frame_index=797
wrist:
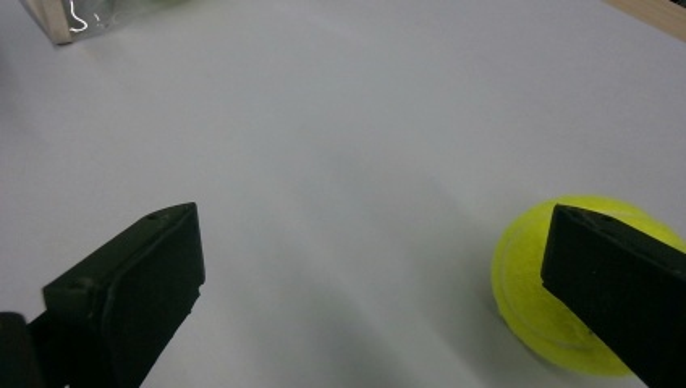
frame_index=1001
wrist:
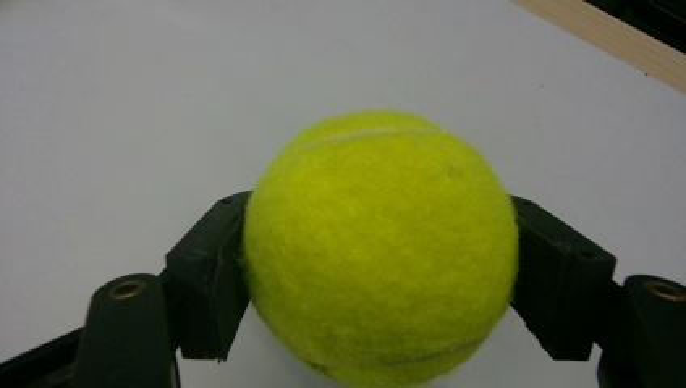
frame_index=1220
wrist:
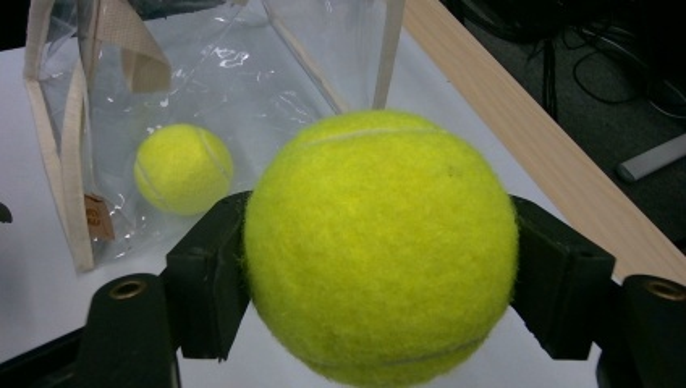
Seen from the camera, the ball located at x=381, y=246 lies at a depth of 6.5 centimeters.
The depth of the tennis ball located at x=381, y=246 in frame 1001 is 6.5 centimeters.
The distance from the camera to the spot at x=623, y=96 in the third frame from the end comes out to 23.2 centimeters.
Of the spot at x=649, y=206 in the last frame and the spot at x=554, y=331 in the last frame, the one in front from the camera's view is the spot at x=554, y=331 in the last frame.
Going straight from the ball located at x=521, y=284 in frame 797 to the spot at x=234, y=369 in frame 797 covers 12.0 centimeters.
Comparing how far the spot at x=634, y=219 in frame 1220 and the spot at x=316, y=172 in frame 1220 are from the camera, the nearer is the spot at x=316, y=172 in frame 1220.
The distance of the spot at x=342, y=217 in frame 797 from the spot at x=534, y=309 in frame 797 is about 9.6 centimeters.
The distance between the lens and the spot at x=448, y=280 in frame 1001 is 6.5 centimeters.
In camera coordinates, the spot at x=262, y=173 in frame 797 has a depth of 19.6 centimeters.
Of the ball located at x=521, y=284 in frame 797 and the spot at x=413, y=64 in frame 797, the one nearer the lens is the ball located at x=521, y=284 in frame 797.
